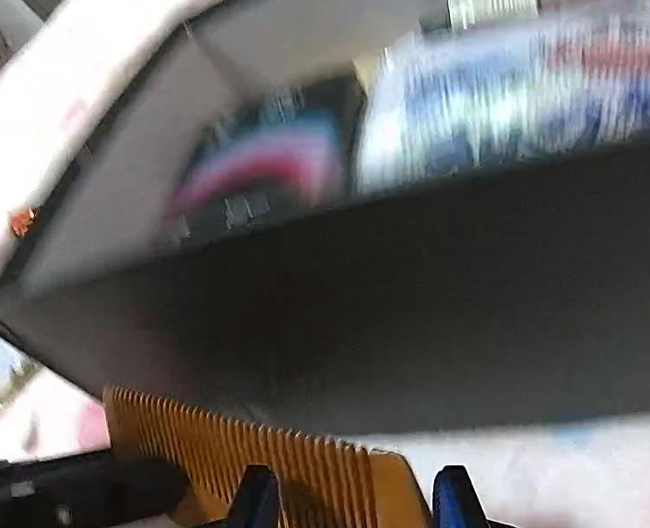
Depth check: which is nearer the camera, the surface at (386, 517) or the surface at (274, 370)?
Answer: the surface at (386, 517)
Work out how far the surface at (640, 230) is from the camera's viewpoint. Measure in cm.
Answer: about 8.0 cm
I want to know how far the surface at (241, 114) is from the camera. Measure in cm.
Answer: about 28.6 cm
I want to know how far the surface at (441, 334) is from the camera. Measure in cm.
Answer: about 11.7 cm
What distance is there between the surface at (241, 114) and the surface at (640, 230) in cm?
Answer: about 24.0 cm
